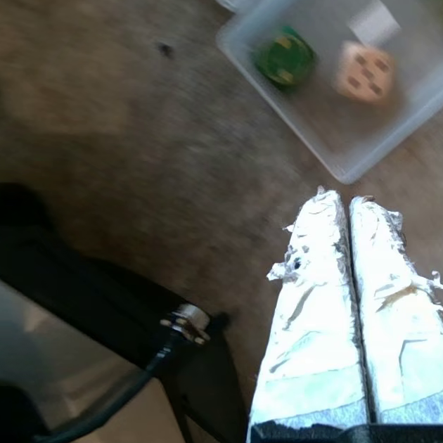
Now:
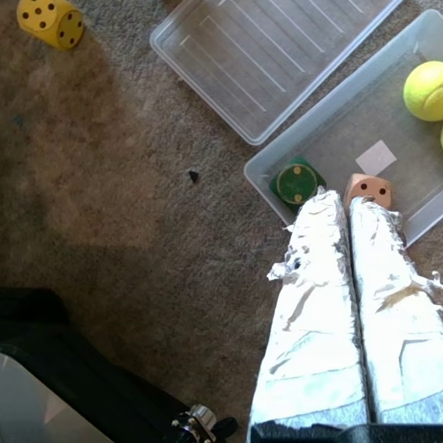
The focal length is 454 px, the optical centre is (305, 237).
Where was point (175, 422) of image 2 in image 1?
[164, 322]
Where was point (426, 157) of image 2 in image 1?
[433, 23]
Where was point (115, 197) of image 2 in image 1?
[78, 76]
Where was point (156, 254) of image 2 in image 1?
[132, 142]
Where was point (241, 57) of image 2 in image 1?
out of view
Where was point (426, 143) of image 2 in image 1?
[434, 5]
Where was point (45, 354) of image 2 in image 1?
[15, 262]
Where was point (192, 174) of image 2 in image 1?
[164, 47]
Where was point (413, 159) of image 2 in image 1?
[418, 27]
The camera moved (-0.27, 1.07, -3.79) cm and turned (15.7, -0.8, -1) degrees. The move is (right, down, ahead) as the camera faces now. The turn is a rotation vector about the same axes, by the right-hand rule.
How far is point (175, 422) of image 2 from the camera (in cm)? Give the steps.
Same point in image 1: (164, 322)
Lens distortion: small
Without the rotation = (164, 322) rotated by (-15.7, 0.8, 1) degrees = (155, 458)
Parallax in y = 458 - 422 = 36 px
Pixels from centre = 458 - 237 = 221 px
Depth = (focal length * move down - pixels from centre * move ahead) / parallax = (454 * 1.07 - 221 * (-3.79)) / 36 = (485.78 - (-837.59)) / 36 = 1323.37 / 36 = 36.8 cm
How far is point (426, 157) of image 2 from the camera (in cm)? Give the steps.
Same point in image 1: (433, 23)
Lens distortion: small
Without the rotation = (433, 23) rotated by (-15.7, 0.8, 1) degrees = (431, 162)
Parallax in x = 431 - 426 = 5 px, too small to triangulate
Estimated depth ~ 56.3 cm
